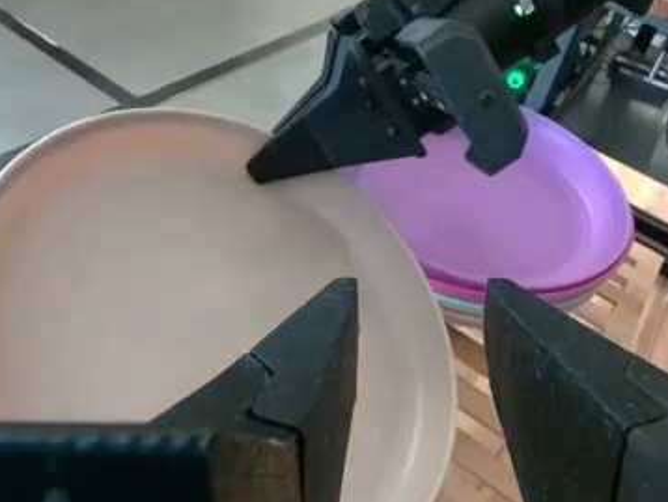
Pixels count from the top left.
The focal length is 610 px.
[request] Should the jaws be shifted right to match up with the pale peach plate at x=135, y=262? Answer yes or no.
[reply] No.
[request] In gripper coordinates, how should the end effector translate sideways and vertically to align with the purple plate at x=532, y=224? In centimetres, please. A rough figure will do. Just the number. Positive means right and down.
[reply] 9, 9
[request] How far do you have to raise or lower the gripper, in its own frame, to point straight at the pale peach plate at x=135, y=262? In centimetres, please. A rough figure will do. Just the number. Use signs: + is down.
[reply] 4
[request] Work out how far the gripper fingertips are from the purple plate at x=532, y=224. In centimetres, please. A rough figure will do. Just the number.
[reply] 28
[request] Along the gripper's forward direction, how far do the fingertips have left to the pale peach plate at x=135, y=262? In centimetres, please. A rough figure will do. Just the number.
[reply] 11
